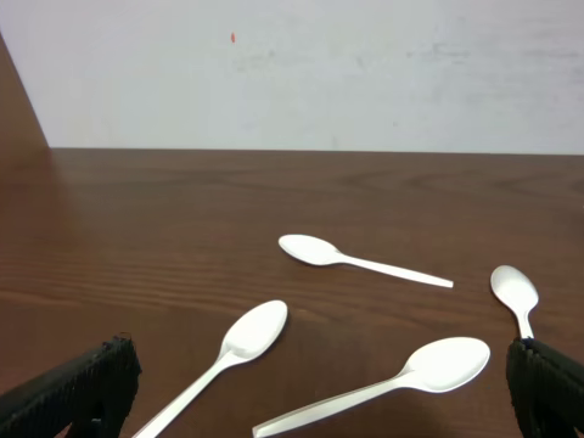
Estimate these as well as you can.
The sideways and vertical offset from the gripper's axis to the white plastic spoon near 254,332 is 1.9 inches to the left and 5.5 inches down.
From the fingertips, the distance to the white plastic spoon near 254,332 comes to 8.7 inches.
